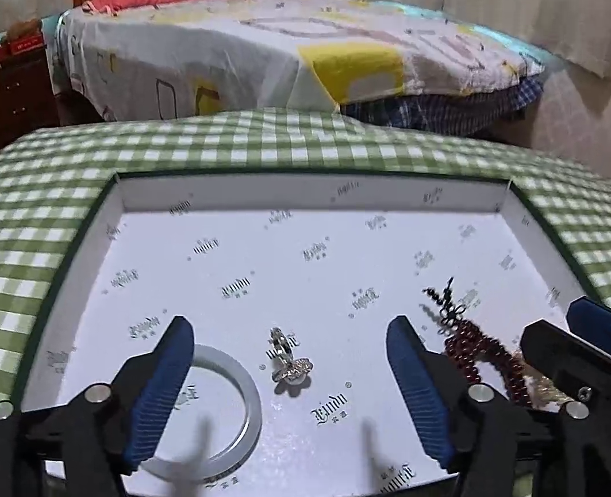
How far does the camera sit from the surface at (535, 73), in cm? about 114.8 cm
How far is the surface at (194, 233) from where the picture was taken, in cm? about 24.1 cm
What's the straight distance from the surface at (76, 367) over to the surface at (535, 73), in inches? about 67.1 in
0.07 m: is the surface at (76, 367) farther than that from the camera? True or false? true
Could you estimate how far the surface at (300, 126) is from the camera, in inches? about 16.1 in
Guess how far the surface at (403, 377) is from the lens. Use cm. about 10.0 cm
